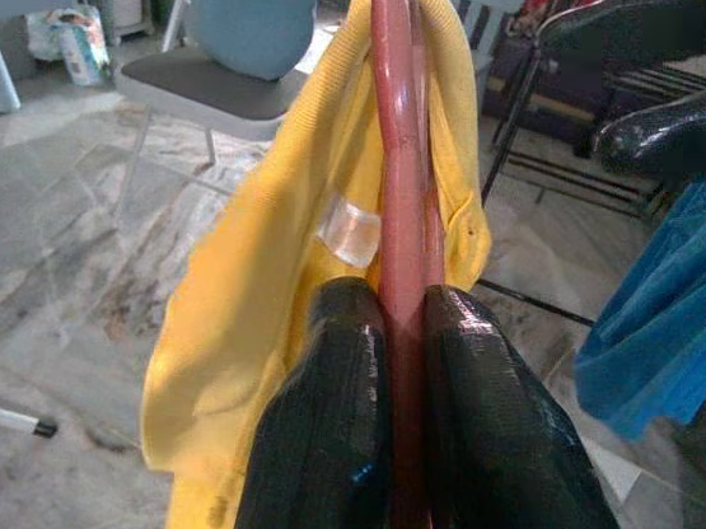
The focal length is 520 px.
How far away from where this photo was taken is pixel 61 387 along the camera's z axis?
92.7 centimetres

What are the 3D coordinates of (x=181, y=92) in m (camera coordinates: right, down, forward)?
(-0.327, -0.329, 1.001)

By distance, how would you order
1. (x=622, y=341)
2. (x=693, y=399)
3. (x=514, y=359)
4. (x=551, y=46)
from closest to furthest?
(x=514, y=359) < (x=551, y=46) < (x=693, y=399) < (x=622, y=341)

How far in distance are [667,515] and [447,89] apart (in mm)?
1112

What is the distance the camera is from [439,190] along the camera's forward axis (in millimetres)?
126

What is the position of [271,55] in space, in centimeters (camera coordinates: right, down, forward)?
(-17.2, -44.6, 111.4)

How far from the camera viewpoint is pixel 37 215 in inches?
48.68

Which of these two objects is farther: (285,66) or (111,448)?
(285,66)

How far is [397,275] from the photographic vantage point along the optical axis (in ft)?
0.296

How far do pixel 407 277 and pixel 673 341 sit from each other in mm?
840

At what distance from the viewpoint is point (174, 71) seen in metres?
1.064

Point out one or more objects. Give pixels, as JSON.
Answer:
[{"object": "pink hanger", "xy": [392, 160]}]

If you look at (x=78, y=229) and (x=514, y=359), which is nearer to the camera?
(x=514, y=359)

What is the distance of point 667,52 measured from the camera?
197 millimetres

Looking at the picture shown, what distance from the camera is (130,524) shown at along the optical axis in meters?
0.784

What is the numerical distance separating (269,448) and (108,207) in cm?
138.5

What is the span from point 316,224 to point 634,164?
8.5 cm

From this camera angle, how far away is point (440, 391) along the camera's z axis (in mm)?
67
